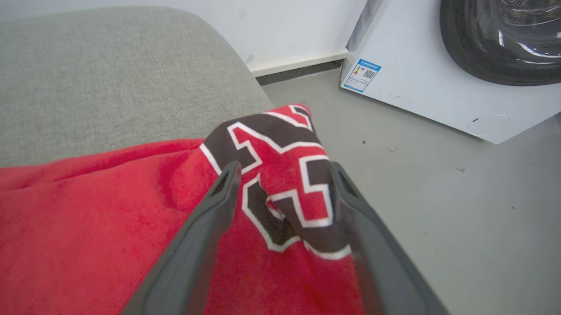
Could you estimate how far the point at column 343, row 27 is from the camera? Answer in millimeters. A rough figure will do. Don't use digits.
Answer: six hundred seventy millimetres
What's the camera depth reading for the point at column 83, row 297? Answer in millimeters. A rough figure will do. Don't use digits.
Answer: eighty-nine millimetres
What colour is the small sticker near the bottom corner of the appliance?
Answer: Blue and white
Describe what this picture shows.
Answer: A red cloth with a black and white pattern lies over the edge of a grey padded surface between two dark gripper fingers, with a white appliance standing on a grey floor behind it.
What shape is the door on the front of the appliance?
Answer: Round
